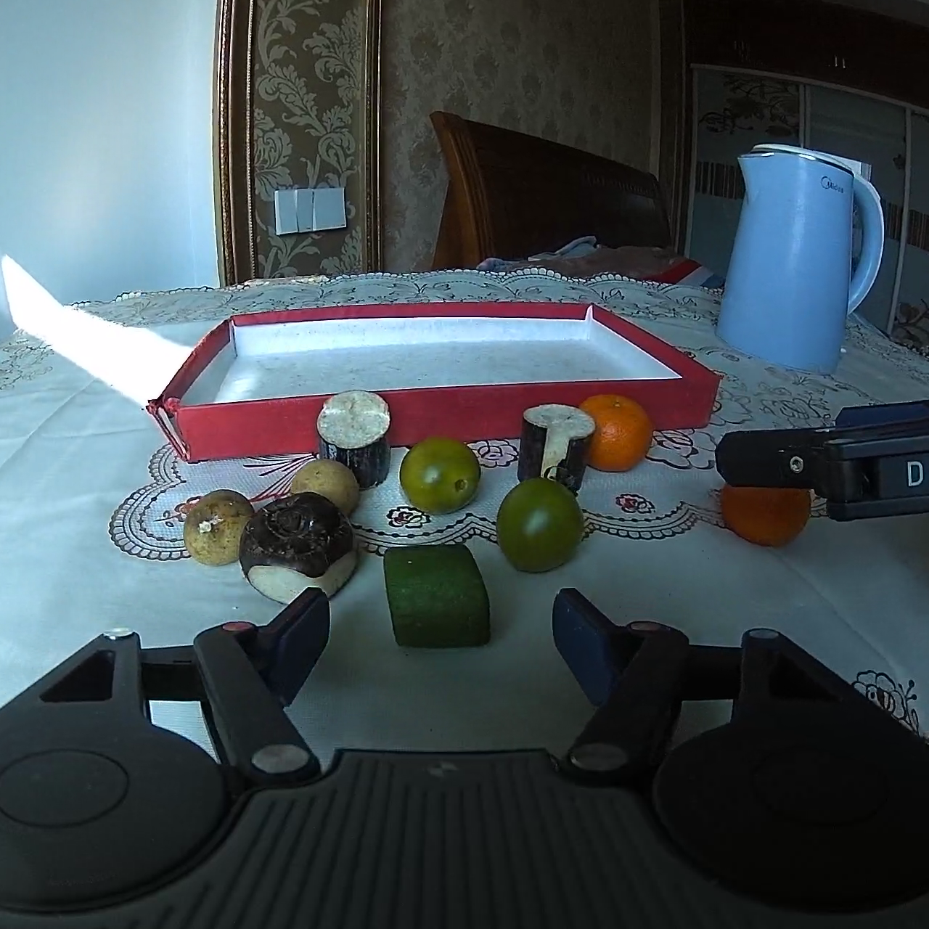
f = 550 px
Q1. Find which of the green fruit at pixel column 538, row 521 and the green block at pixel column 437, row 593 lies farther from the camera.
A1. green fruit

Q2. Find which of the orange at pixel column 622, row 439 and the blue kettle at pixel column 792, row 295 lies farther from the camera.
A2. blue kettle

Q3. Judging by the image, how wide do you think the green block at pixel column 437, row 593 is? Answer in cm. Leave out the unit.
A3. 2.9

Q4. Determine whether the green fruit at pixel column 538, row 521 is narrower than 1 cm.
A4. no

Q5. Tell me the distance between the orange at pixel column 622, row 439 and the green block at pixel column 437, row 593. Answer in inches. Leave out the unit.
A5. 5.7

